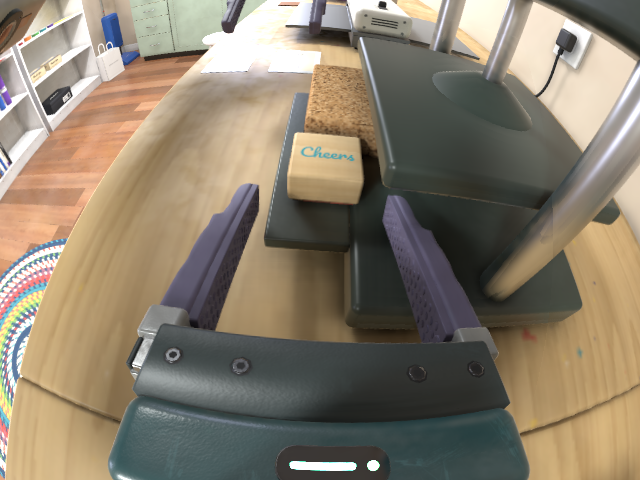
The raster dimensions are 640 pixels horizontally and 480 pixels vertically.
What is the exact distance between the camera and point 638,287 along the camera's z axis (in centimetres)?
20.0

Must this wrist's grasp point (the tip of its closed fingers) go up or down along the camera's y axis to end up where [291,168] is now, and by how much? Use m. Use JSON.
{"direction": "up", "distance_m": 0.020}

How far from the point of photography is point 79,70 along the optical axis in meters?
2.06

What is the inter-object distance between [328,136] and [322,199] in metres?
0.04

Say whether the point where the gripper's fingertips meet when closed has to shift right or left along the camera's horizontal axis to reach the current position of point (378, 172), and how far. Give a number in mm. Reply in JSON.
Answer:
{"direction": "right", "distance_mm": 40}

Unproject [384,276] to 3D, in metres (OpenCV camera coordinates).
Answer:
(0.035, 0.020, 0.157)

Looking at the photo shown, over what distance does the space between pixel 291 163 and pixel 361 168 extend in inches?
1.62

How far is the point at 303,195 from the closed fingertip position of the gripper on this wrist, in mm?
16

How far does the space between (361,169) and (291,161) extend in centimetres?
4.1

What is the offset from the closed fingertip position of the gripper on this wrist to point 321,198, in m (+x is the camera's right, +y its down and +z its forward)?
(-0.001, -0.004, 0.011)

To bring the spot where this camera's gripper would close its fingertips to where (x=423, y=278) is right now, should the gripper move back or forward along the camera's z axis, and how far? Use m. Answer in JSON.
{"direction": "back", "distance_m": 0.064}

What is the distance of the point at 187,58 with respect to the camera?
8.171 feet

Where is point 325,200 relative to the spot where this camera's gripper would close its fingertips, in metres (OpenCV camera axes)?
(0.002, -0.003, 0.012)

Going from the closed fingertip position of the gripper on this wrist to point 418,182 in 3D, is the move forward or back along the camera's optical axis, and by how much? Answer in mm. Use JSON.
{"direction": "back", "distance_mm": 48}

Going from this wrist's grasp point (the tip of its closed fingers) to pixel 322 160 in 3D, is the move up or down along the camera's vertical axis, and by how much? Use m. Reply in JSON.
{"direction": "up", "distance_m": 0.026}

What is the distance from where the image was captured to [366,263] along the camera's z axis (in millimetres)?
161

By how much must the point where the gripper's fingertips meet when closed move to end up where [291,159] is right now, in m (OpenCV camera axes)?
(-0.018, -0.026, 0.004)

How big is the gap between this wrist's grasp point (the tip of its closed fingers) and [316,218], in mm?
14

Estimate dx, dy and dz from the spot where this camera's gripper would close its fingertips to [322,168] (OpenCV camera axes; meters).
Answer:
(0.000, -0.020, 0.001)

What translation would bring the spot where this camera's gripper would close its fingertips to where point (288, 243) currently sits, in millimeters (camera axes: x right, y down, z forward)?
(-19, 23, 2)
